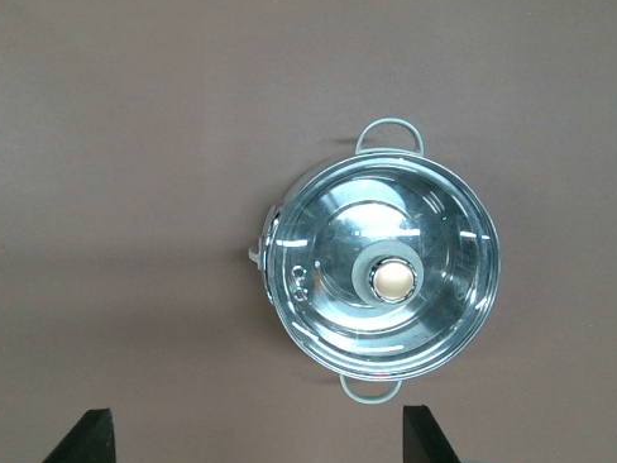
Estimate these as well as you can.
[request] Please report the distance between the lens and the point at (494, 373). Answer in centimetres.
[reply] Estimated at 66.2 centimetres.
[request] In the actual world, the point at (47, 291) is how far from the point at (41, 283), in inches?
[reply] It's about 0.5 inches.
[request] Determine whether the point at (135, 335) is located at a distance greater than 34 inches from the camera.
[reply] no
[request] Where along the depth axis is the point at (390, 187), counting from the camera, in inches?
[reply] Somewhere near 22.7 inches.
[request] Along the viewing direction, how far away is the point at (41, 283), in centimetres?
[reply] Looks like 63.2 centimetres.
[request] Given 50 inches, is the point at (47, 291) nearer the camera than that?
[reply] yes
